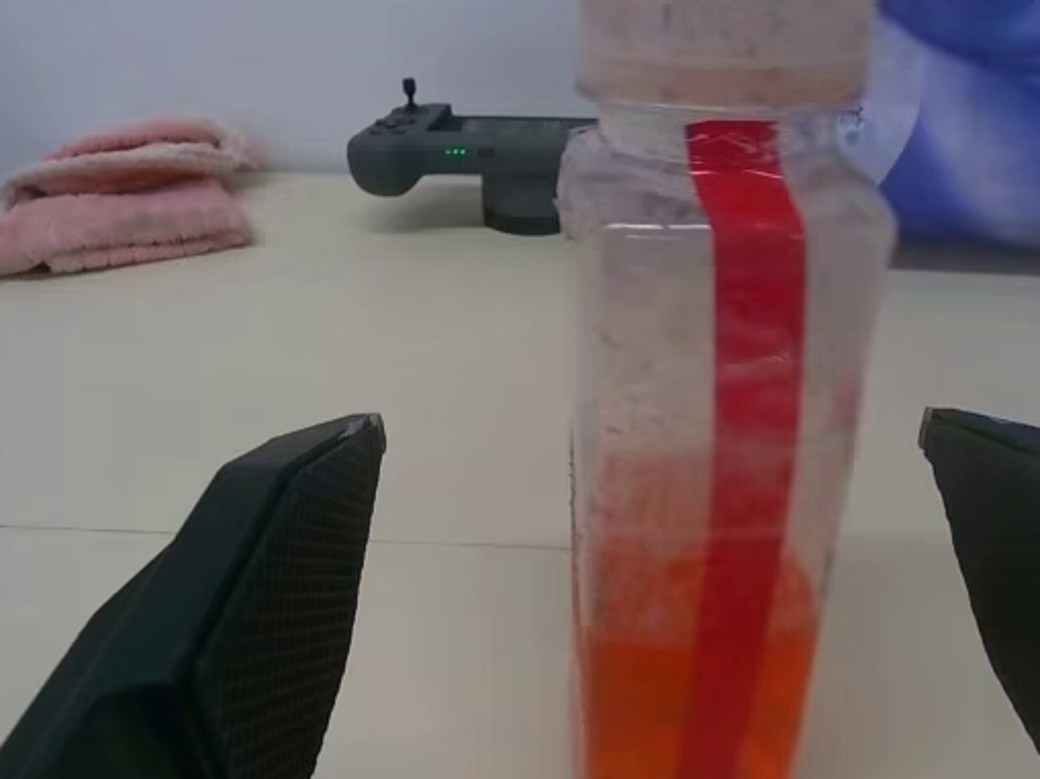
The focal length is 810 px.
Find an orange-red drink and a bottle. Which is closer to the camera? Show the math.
Orange-red drink: at (685, 735), depth ≈ 13.5 cm
Bottle: at (726, 467), depth ≈ 11.2 cm
Comparison: 11.2 < 13.5
Answer: bottle
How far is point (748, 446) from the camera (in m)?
0.11
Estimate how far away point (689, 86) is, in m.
0.10
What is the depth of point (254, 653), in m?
0.06
